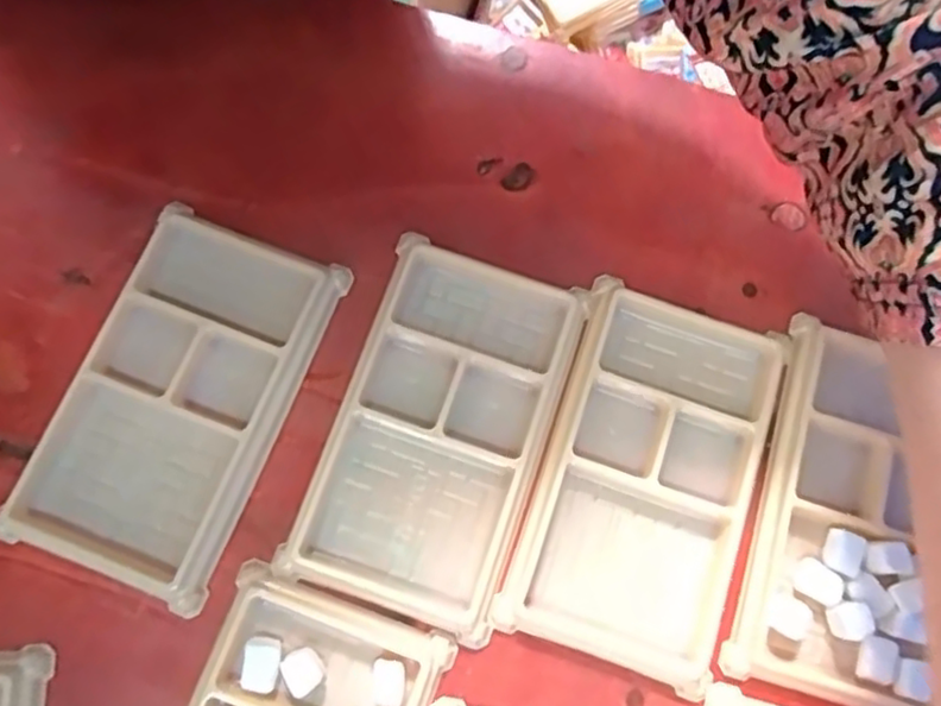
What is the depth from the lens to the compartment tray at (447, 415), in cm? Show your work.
Edges: (508, 273), (379, 606)
True size parallel to the image plane ≈ 13.4 cm
Size in pixels = √((508 − 379)² + (606 − 273)²) = 357 px
Focal length ≈ 760 px
Distance = focal length × true size / size in pixels = 760 × 13.4 / 357 = 28.5 cm
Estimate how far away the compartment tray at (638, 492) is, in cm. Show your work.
Edges: (705, 315), (598, 656)
True size parallel to the image plane ≈ 13.2 cm
Size in pixels = √((705 − 598)² + (656 − 315)²) = 357 px
Distance = focal length × true size / size in pixels = 760 × 13.2 / 357 = 28.1 cm
